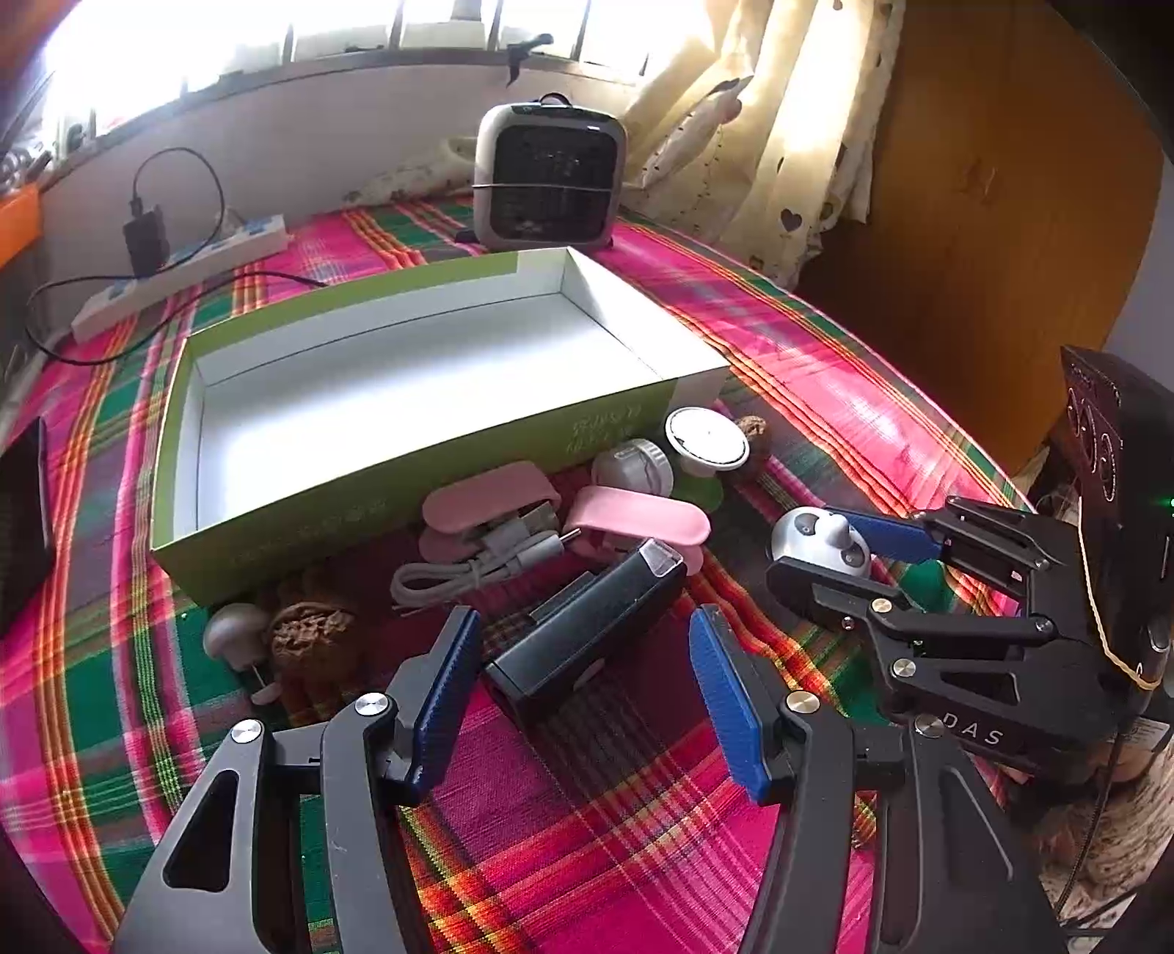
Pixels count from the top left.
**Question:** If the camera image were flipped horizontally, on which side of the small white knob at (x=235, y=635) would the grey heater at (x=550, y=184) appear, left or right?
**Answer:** left

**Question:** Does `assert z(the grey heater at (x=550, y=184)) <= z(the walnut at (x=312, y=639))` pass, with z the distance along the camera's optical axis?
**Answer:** no

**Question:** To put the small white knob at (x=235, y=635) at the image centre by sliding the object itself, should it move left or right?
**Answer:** right

